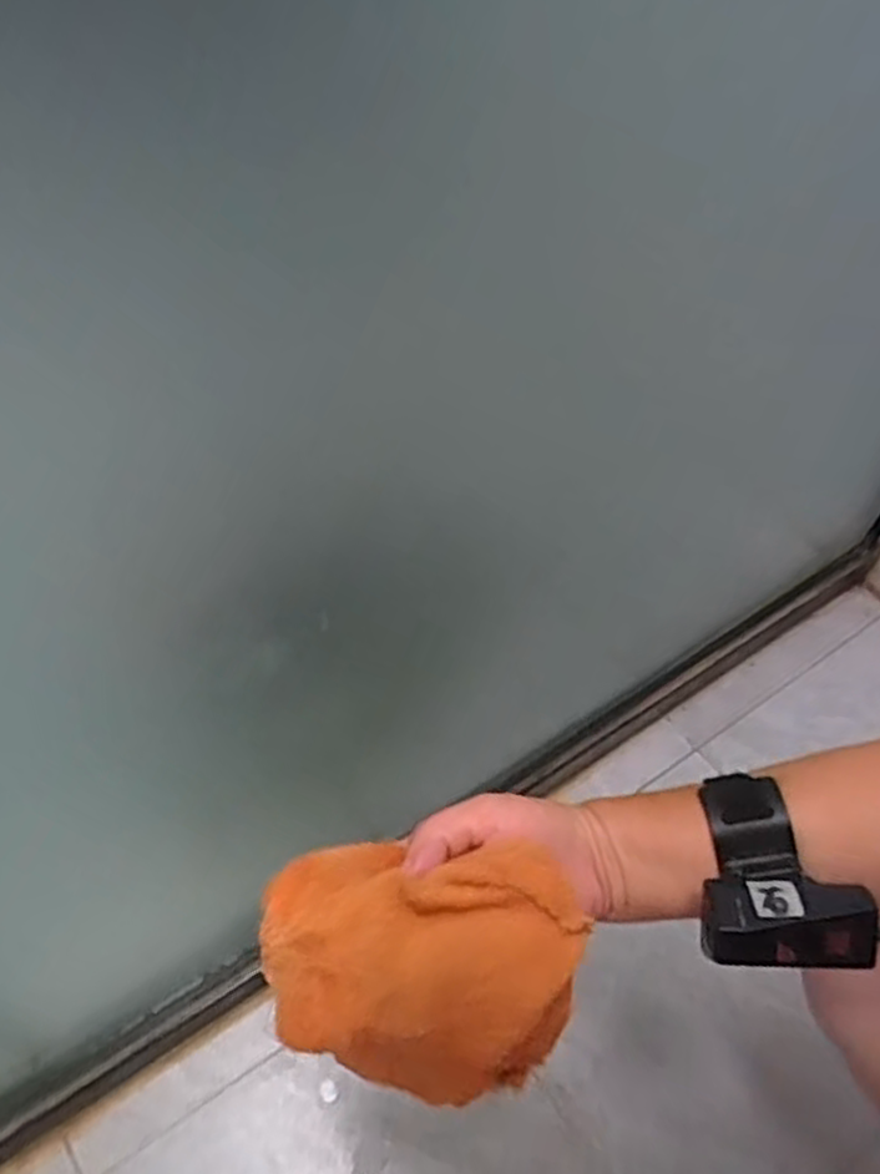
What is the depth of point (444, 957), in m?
0.333
